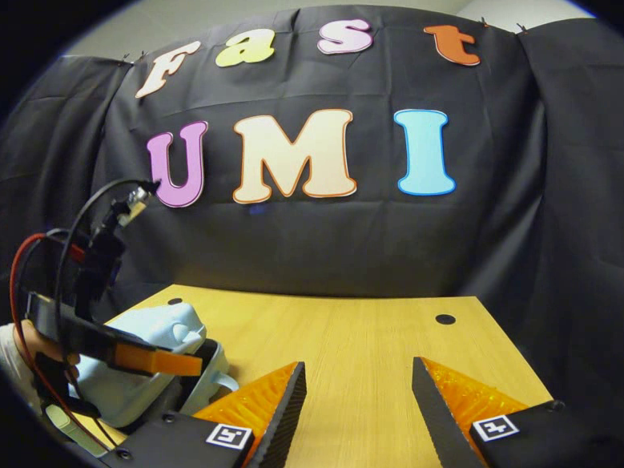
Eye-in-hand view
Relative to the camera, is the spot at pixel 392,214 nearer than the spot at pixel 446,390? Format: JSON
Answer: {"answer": false}
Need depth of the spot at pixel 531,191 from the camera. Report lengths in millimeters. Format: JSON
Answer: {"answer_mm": 637}
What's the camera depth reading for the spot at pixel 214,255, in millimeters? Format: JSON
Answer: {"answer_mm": 838}
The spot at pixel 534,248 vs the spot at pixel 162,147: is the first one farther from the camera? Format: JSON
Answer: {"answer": false}
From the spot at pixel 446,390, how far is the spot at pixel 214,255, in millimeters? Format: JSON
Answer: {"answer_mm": 852}
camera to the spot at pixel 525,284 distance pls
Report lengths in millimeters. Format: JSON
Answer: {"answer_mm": 683}
